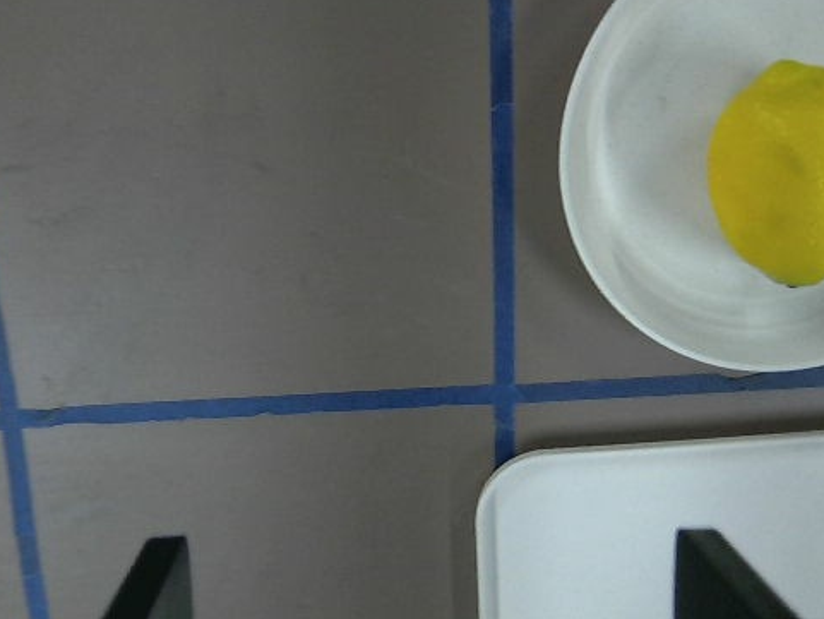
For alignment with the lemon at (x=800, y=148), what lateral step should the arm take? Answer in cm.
14.7 cm to the right
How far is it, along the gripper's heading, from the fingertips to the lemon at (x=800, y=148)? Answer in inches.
5.7 in
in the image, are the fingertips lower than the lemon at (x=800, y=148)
yes
